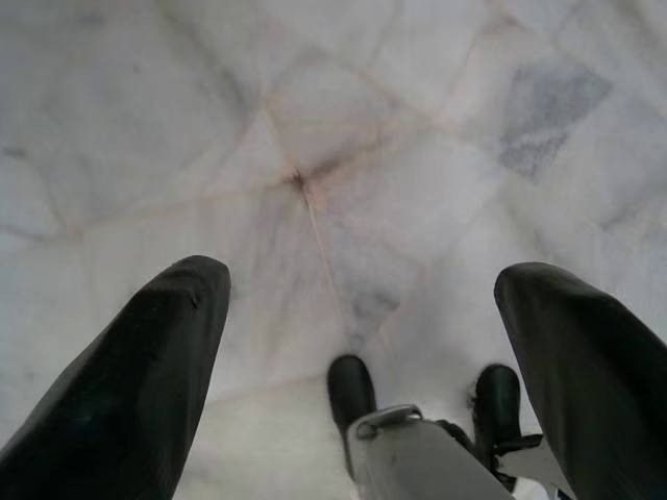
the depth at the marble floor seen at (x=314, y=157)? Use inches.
27.5 in, roughly.
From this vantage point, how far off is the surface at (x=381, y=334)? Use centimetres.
It's roughly 67.5 cm from the lens.
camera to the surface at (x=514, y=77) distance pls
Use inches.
Roughly 28.8 in.
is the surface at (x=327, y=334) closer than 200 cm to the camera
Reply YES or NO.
YES
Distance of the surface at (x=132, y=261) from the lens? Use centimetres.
I'd estimate 67.0 cm.
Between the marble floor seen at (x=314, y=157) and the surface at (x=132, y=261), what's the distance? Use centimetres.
~33.5 cm
